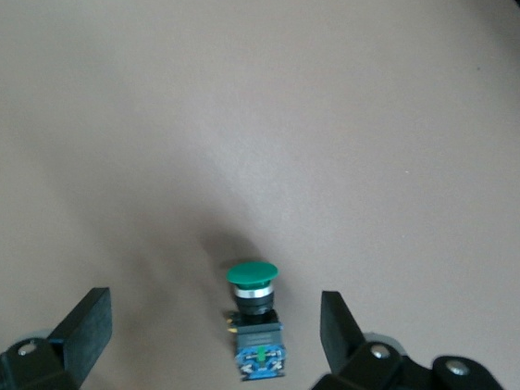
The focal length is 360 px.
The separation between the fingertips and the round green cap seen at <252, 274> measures 0.10 meters.
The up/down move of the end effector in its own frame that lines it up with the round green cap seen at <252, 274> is 0.03 meters down.
